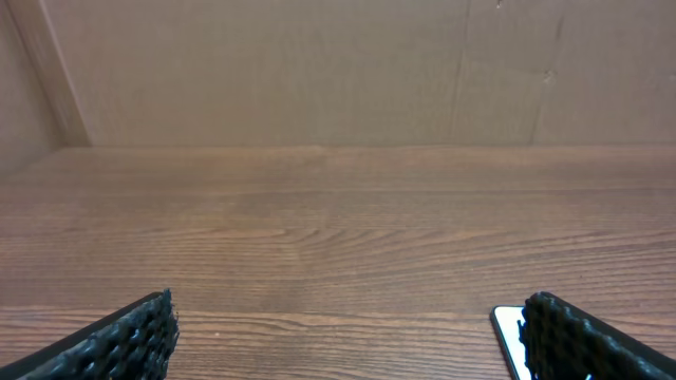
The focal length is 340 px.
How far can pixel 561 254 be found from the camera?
0.36 m

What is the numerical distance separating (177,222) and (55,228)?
147mm

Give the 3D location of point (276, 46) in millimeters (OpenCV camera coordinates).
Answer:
(-102, -230, 545)

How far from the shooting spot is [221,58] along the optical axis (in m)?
0.56

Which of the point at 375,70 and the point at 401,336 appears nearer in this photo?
the point at 401,336

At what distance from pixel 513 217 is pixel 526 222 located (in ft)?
0.05

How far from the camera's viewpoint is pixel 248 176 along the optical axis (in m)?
0.52

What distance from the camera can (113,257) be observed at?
36.6 centimetres

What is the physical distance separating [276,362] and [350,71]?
449mm

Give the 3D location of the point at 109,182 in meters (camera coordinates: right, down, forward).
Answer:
(-0.350, -0.013, 0.516)

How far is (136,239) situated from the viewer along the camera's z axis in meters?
0.39

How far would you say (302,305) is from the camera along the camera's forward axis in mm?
306

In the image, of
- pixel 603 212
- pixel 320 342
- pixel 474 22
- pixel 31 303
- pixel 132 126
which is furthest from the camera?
pixel 132 126

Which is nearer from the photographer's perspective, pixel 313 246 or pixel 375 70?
pixel 313 246

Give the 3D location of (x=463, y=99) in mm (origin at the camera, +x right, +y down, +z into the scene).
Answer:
(207, -153, 575)

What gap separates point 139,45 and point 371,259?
1.674 ft

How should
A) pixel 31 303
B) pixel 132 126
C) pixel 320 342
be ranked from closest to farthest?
1. pixel 320 342
2. pixel 31 303
3. pixel 132 126

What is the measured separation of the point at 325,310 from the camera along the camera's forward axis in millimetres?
300

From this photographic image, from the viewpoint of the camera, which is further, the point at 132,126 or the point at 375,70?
the point at 132,126

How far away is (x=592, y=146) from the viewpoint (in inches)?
23.19

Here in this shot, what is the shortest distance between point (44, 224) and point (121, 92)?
0.890 feet

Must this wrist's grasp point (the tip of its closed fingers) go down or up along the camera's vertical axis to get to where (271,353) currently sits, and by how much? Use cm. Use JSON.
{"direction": "down", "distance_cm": 9.2}

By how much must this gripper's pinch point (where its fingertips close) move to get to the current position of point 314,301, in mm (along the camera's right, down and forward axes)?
(-22, 66, 215)

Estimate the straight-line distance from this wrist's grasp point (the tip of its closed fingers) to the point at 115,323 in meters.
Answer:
0.05

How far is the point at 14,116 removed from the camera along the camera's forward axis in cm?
56.2

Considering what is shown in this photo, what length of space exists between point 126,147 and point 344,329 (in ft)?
1.87

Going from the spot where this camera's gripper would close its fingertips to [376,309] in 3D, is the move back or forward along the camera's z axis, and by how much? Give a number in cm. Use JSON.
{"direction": "forward", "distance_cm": 20.5}
